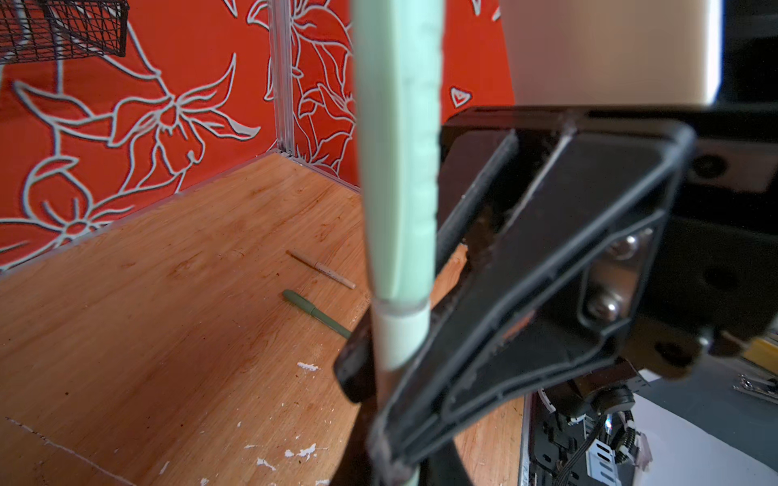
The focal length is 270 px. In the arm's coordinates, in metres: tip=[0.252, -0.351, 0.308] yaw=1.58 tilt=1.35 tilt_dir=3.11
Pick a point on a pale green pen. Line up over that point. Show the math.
Pale green pen: at (400, 336)
Where the gripper would land: (393, 391)
Error right in the image ≈ -0.008 m, after correcting for the viewing angle (in raw pixels, the point is right of the landing spot)
Error up in the image ≈ -0.012 m, after correcting for the viewing angle (in raw pixels, the point is above the landing spot)
Image right, in the arm's axes = (cos(yaw), sin(yaw)) = (cos(1.58), sin(1.58)) = (-0.009, 1.000)
Image up, in the arm's axes = (-sin(yaw), cos(yaw)) = (-1.000, -0.009)
Move = error right × image right + error up × image up = -0.008 × (-0.009, 1.000) + (-0.012) × (-1.000, -0.009) = (0.012, -0.008) m
New position = tip + move = (0.252, -0.351) + (0.012, -0.008) = (0.264, -0.359) m
Distance to move = √(0.012² + (-0.008)²) = 0.014 m
Lined up before the move (within 0.02 m)? 0.014 < 0.02, so yes
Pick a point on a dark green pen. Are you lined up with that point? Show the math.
Dark green pen: at (315, 313)
Where the gripper would land: (393, 391)
Error right in the image ≈ -0.071 m
Error up in the image ≈ 0.215 m
Image right, in the arm's axes = (cos(yaw), sin(yaw)) = (cos(1.58), sin(1.58)) = (-0.009, 1.000)
Image up, in the arm's axes = (-sin(yaw), cos(yaw)) = (-1.000, -0.009)
Move = error right × image right + error up × image up = -0.071 × (-0.009, 1.000) + 0.215 × (-1.000, -0.009) = (-0.214, -0.073) m
New position = tip + move = (0.252, -0.351) + (-0.214, -0.073) = (0.038, -0.424) m
Distance to move = √((-0.214)² + (-0.073)²) = 0.226 m
Lined up (within 0.02 m)? 0.226 ≥ 0.02, so no
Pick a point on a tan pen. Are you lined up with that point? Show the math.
Tan pen: at (322, 269)
Where the gripper would land: (393, 391)
Error right in the image ≈ -0.075 m
Error up in the image ≈ 0.297 m
Image right, in the arm's axes = (cos(yaw), sin(yaw)) = (cos(1.58), sin(1.58)) = (-0.009, 1.000)
Image up, in the arm's axes = (-sin(yaw), cos(yaw)) = (-1.000, -0.009)
Move = error right × image right + error up × image up = -0.075 × (-0.009, 1.000) + 0.297 × (-1.000, -0.009) = (-0.296, -0.078) m
New position = tip + move = (0.252, -0.351) + (-0.296, -0.078) = (-0.044, -0.429) m
Distance to move = √((-0.296)² + (-0.078)²) = 0.306 m
Lined up (within 0.02 m)? 0.306 ≥ 0.02, so no
